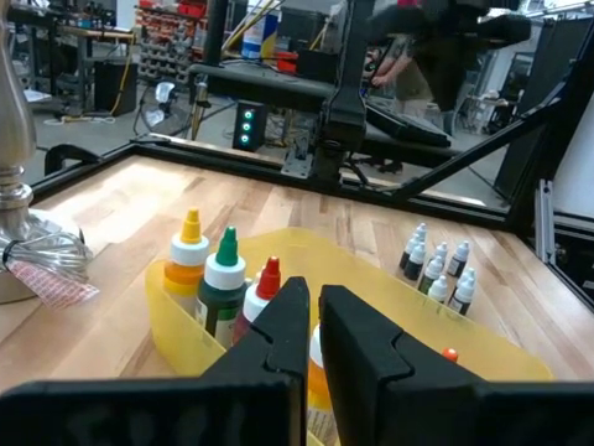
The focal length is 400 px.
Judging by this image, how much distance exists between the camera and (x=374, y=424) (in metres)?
0.064

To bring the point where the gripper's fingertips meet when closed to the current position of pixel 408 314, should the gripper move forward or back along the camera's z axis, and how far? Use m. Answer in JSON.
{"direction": "forward", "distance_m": 0.244}

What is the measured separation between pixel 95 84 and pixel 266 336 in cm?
430.6

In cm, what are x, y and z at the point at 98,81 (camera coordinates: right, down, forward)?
(-187.0, -133.2, 369.0)

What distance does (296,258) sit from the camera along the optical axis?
399mm

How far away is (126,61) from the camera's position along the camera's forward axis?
12.063ft

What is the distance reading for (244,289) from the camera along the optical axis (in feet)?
0.958

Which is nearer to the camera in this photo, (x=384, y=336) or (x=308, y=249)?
(x=384, y=336)

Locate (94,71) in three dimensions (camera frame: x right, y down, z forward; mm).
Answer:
(-1882, -1408, 3644)

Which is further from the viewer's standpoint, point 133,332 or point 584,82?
point 584,82

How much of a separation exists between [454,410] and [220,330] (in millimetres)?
261

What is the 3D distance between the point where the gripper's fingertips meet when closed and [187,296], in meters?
0.223

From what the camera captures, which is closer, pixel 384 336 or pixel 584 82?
pixel 384 336

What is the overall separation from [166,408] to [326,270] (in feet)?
1.239

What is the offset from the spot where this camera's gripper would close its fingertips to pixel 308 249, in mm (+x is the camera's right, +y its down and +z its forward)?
(6, 7, 305)

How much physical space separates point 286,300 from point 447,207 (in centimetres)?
75.7

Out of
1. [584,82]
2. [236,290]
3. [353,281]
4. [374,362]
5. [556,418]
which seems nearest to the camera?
[556,418]

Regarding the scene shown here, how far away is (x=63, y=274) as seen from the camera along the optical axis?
1.129 feet

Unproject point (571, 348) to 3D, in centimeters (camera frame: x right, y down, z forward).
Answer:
(31.7, 14.6, 47.0)

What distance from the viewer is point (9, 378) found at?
29.0 centimetres

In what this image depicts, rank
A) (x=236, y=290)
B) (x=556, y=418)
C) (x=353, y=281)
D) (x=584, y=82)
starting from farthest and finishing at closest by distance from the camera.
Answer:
(x=584, y=82) → (x=353, y=281) → (x=236, y=290) → (x=556, y=418)

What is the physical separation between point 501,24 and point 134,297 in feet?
1.512

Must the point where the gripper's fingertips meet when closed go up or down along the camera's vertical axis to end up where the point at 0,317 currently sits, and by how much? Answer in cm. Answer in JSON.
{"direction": "down", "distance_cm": 6.4}

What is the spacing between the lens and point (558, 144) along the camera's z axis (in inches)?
27.23

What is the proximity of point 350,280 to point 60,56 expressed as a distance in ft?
14.065

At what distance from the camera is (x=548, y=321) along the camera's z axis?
1.673 ft

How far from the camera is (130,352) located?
339 mm
